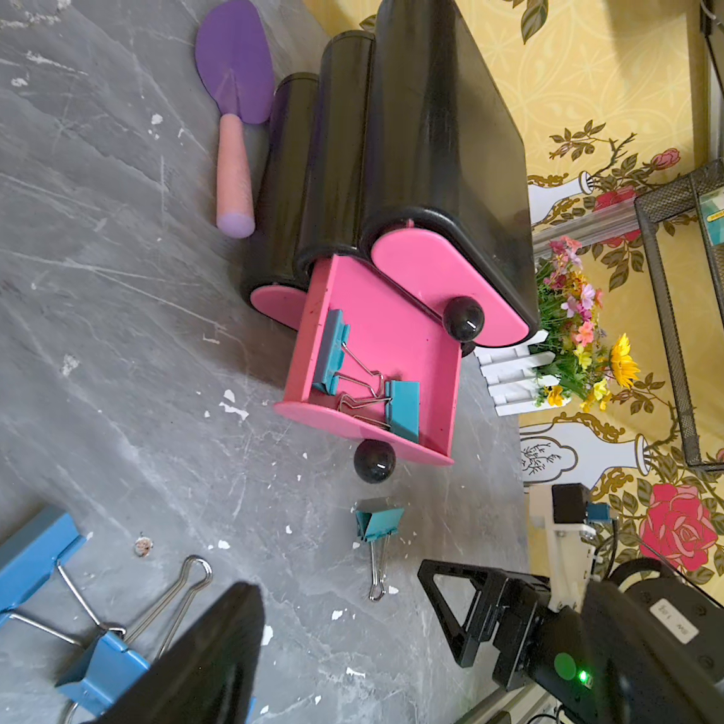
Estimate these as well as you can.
Input: I need to know whether the purple trowel is less than 74 centimetres from the hand's fingertips. Write 1 for yes and 0 for no.
Output: 1
